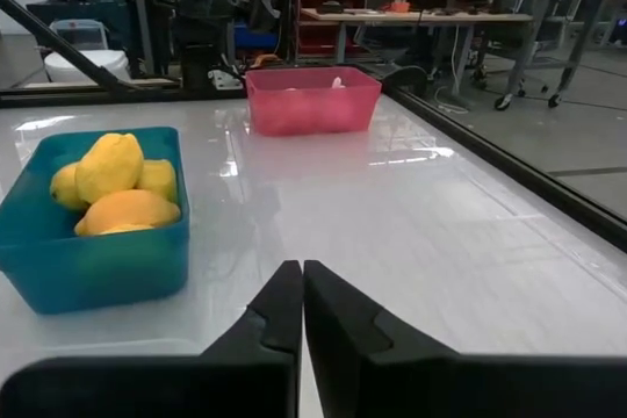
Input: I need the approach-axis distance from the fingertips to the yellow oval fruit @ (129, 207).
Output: 17.5cm
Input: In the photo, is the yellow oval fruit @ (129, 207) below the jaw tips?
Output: no
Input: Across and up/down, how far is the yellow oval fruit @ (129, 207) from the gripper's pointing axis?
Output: 11.7cm to the left, 4.3cm down
